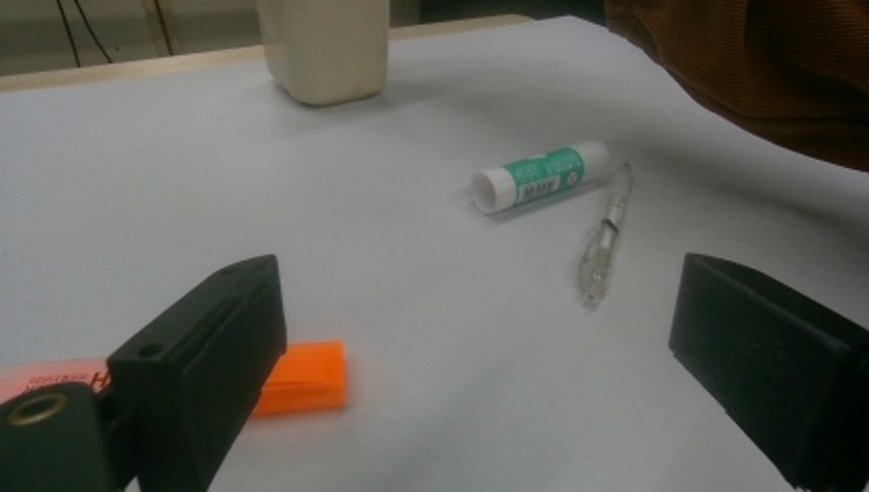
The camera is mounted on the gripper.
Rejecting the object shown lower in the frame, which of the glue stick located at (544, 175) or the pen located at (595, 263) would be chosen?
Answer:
the glue stick
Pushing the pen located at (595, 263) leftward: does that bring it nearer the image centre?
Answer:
yes
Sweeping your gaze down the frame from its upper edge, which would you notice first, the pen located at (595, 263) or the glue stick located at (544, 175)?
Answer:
the glue stick
